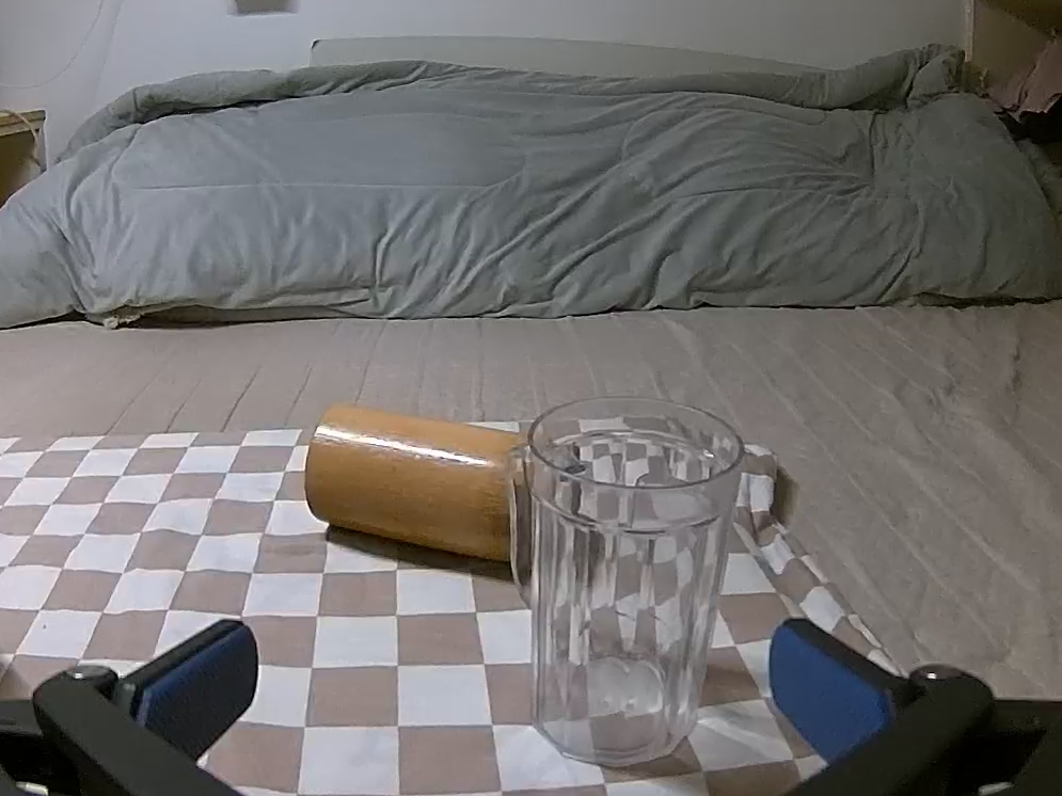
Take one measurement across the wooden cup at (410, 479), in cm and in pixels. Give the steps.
True span ≈ 6.9 cm
Edge pixels: (401, 544), (420, 417)
Span in the image = √((420 - 401)² + (544 - 417)²) = 128 px
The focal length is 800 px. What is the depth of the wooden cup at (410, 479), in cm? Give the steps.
Depth = focal length · true span / span in the image = 800 · 6.9 / 128 = 43.1 cm
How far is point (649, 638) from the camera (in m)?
0.269
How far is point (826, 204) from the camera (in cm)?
118.4
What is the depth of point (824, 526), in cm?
59.8
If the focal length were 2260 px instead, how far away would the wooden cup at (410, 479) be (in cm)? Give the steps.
Depth = focal length · true span / span in the image = 2260 · 6.9 / 128 = 121.8 cm
